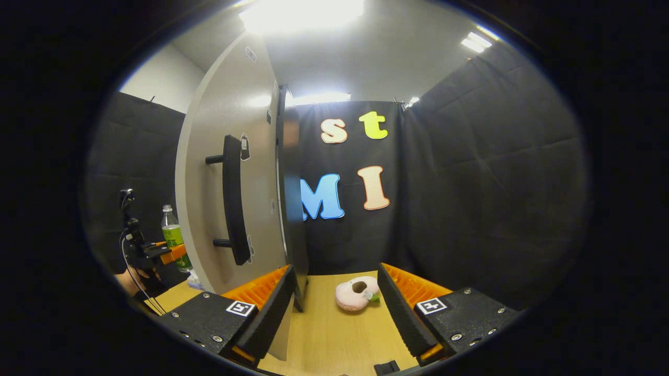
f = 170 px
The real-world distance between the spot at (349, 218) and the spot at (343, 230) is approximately 93 millimetres.
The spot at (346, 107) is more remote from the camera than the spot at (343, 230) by 177 millimetres.
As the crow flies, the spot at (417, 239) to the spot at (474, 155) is 614 millimetres.
